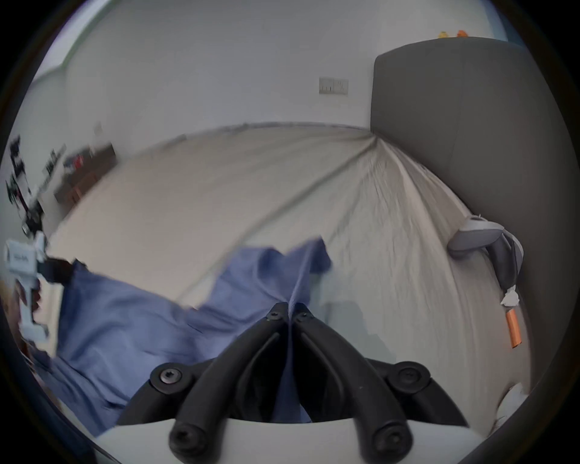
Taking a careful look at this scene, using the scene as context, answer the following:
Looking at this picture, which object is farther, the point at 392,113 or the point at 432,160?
the point at 392,113

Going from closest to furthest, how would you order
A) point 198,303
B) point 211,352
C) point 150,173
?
point 211,352 < point 198,303 < point 150,173

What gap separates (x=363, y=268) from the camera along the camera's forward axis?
0.207m

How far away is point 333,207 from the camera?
0.979ft

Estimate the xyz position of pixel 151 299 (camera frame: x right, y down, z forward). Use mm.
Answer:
(-188, 91, 171)

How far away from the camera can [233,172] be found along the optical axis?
430 mm

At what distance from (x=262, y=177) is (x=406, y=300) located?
1.220 feet

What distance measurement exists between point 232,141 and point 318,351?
0.807 meters

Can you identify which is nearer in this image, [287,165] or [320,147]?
[287,165]

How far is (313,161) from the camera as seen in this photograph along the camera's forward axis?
0.449m

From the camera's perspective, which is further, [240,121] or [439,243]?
[240,121]

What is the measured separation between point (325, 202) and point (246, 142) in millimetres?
525

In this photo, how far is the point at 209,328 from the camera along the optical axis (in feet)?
0.499

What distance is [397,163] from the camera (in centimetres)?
45.6

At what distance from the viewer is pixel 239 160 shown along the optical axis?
493 millimetres

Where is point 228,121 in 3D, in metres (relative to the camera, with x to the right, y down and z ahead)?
(-0.405, -0.730, 0.937)

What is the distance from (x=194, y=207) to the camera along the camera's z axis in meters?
0.325

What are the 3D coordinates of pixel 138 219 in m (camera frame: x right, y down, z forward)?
(-0.375, -0.031, 0.317)

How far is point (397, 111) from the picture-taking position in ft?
1.727

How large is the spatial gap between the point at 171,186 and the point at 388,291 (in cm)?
55.6

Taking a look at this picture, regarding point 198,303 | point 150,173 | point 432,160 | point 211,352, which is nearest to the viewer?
point 211,352

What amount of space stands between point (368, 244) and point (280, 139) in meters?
0.595

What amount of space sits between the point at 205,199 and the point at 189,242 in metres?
0.125
